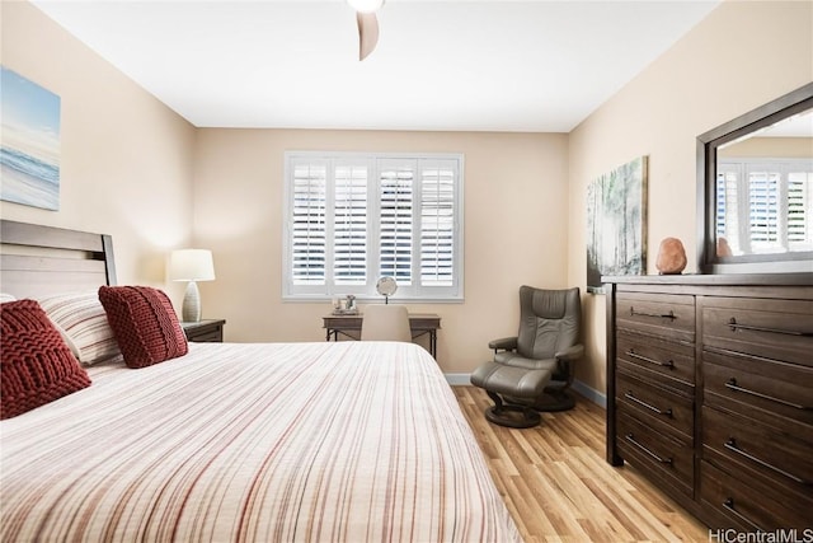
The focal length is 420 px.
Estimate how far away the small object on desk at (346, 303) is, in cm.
431.2
